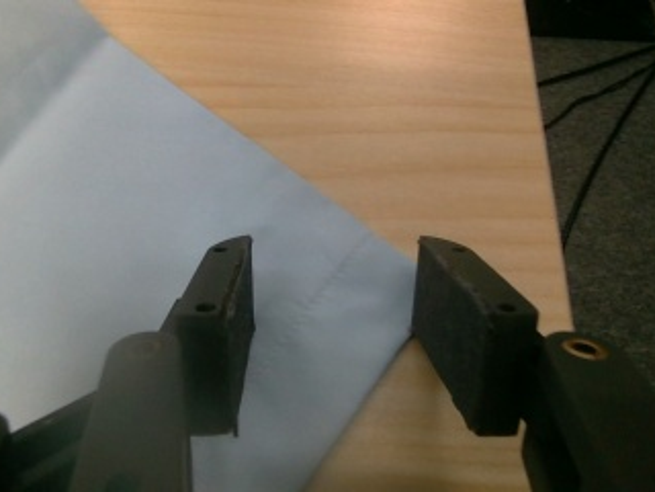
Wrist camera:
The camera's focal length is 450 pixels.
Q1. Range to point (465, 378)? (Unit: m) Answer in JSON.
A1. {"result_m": 0.074}

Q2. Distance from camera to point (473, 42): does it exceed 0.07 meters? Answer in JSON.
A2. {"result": true}

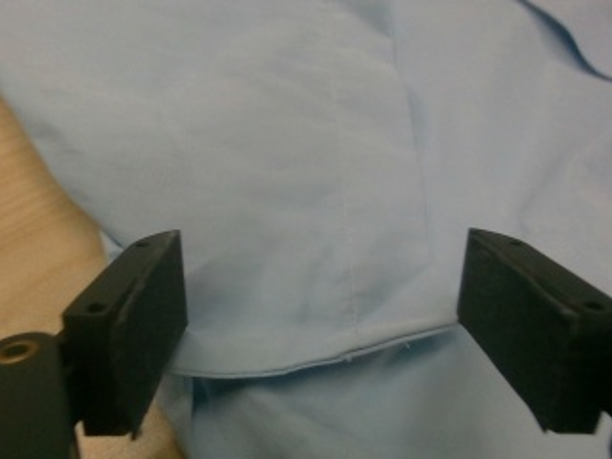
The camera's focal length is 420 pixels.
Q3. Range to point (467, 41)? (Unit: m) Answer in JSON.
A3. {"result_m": 0.188}

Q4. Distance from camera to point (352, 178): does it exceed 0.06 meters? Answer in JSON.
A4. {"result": true}

